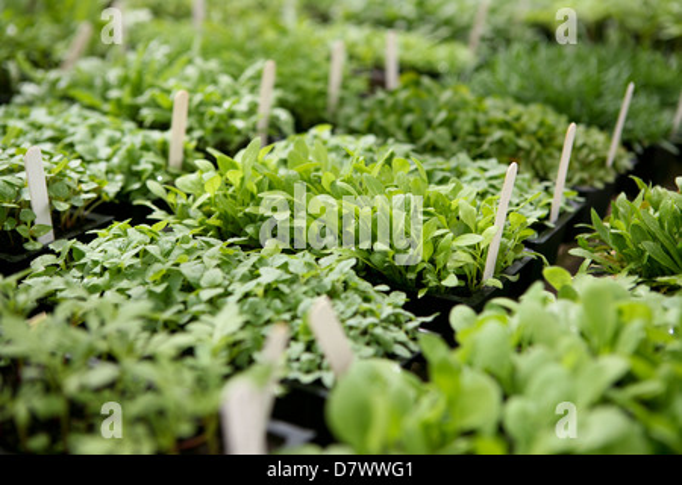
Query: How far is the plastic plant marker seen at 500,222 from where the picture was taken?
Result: Estimated at 84.2 centimeters.
